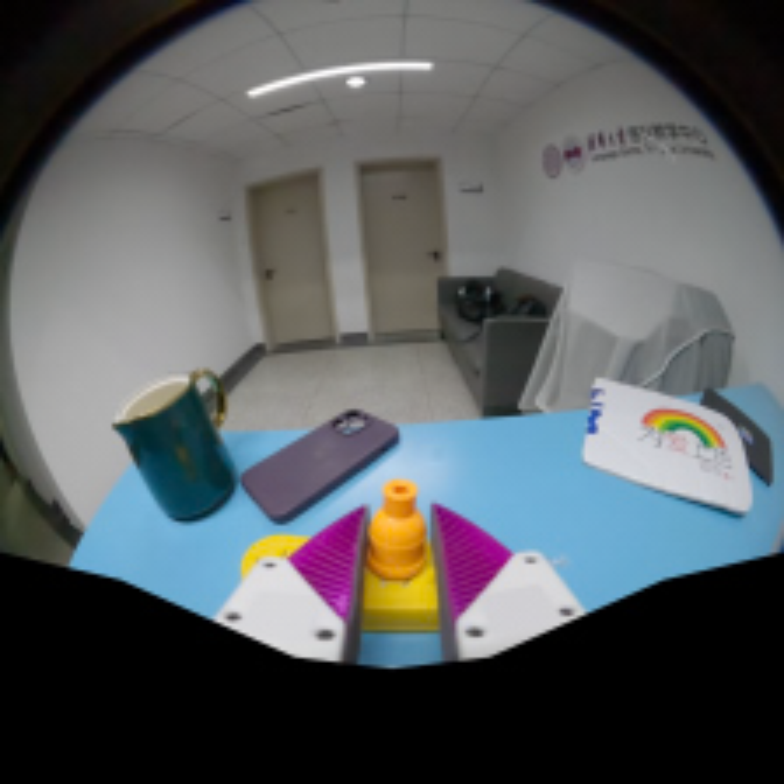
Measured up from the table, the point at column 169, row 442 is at 0.086 m.
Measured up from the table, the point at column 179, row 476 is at 0.054 m.
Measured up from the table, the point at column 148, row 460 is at 0.076 m.
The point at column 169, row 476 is 0.057 m above the table.
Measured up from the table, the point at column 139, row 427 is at 0.107 m.
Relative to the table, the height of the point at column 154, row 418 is 0.110 m.
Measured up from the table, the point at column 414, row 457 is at 0.000 m.
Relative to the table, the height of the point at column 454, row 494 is 0.000 m.
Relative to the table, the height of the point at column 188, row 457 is 0.065 m.
